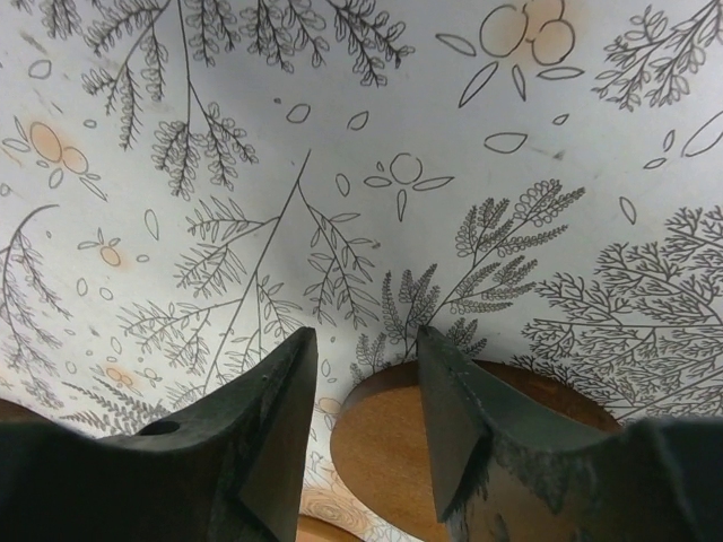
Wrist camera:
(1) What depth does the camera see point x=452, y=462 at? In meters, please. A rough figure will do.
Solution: approx. 0.09 meters
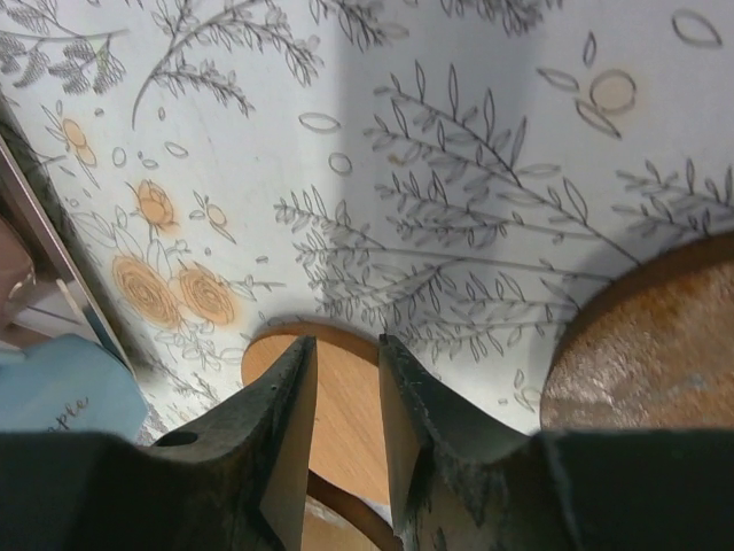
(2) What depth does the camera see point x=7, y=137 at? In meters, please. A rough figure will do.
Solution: approx. 0.19 meters
